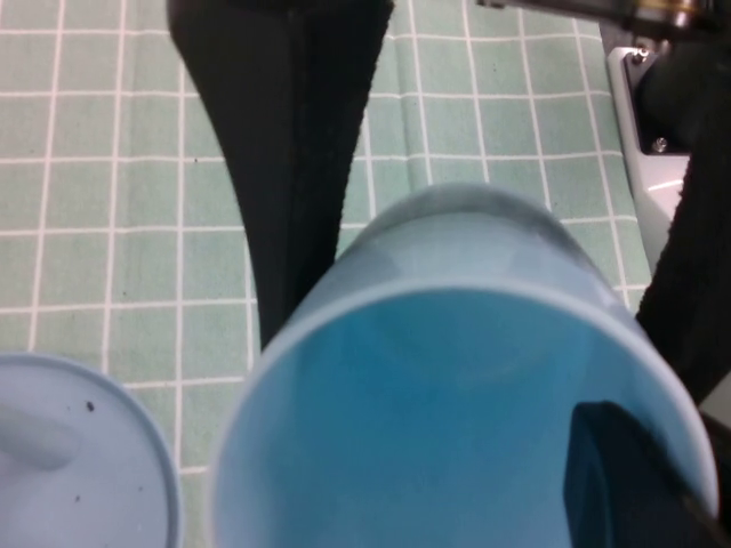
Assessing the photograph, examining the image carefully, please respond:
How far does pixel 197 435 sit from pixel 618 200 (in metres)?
0.307

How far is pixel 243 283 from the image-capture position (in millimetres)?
412

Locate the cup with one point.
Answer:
(457, 401)

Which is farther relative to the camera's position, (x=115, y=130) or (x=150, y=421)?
(x=115, y=130)

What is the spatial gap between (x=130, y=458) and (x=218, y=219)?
14.6 cm

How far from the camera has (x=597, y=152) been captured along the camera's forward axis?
0.477m

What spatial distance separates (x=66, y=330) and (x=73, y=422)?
0.052 meters

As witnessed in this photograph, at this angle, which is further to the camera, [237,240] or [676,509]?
[237,240]

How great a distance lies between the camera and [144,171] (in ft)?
1.405

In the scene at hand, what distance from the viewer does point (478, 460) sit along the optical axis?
0.504ft

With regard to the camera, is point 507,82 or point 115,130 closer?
point 115,130

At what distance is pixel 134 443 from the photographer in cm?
37.0

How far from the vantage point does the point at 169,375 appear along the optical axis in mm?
387

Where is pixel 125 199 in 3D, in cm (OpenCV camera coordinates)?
(-14.6, -5.0, 42.0)

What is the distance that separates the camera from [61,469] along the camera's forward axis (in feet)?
1.187

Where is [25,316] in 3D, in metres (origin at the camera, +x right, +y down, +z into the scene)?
(-0.190, 0.020, 0.388)

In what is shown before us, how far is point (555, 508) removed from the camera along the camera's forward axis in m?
0.137

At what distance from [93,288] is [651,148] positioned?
14.39 inches
